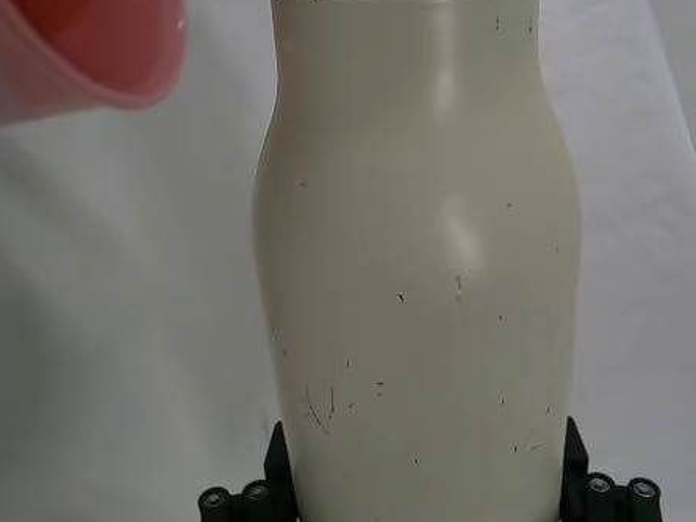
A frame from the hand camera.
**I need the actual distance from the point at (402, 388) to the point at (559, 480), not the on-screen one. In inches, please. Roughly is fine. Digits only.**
2

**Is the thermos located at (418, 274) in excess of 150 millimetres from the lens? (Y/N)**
N

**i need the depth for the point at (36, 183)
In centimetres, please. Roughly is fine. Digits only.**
21

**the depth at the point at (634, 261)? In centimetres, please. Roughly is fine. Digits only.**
49

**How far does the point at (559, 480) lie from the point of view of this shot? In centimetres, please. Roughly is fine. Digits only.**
15

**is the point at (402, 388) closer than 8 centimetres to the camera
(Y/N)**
N

